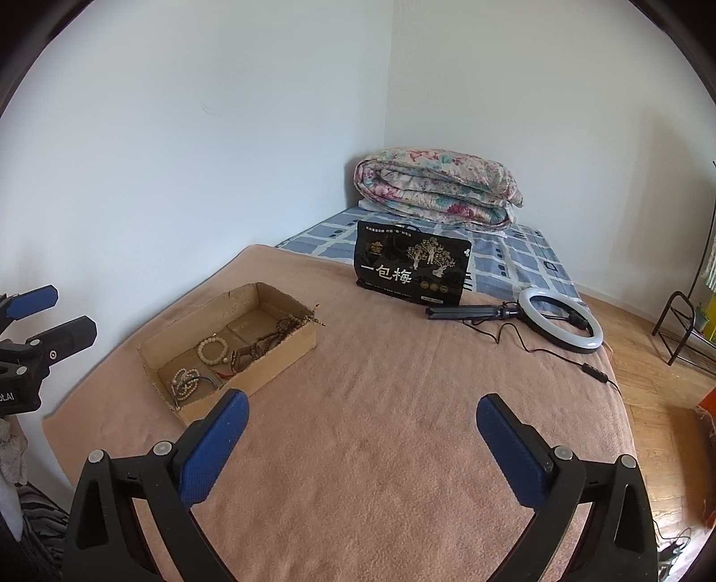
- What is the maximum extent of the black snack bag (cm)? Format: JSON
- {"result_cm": 23.6}
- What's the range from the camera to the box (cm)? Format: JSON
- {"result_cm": 50.0}
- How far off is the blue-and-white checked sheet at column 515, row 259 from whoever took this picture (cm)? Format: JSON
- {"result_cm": 88.2}
